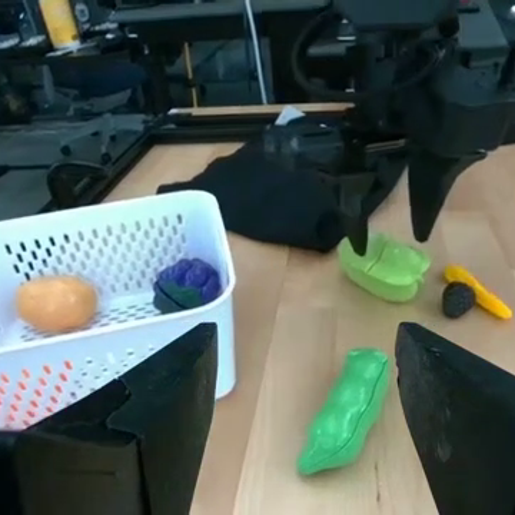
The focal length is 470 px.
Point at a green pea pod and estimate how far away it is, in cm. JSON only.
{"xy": [348, 412], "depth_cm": 25.0}
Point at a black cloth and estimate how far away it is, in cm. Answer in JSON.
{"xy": [283, 193], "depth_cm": 49.3}
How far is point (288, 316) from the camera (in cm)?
35.8
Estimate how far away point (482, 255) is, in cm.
40.4
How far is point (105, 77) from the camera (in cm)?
274.4
